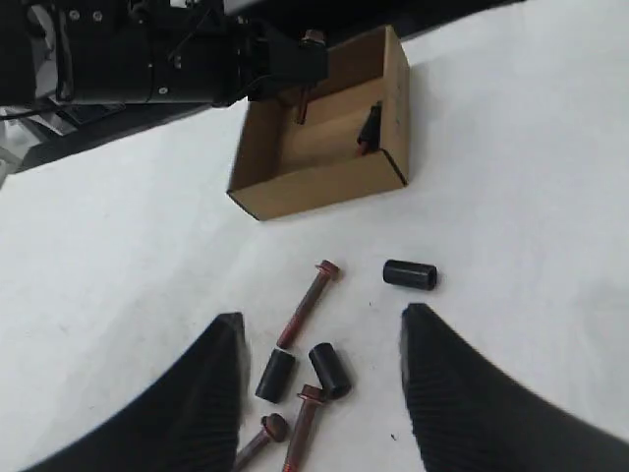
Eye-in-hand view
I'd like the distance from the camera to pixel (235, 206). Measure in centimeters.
48.2
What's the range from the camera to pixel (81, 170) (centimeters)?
70.2
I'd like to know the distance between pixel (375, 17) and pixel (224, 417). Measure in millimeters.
538
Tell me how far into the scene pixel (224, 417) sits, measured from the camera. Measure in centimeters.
7.9
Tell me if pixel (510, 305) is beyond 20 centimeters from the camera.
Yes.
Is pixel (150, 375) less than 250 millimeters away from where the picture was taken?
No.
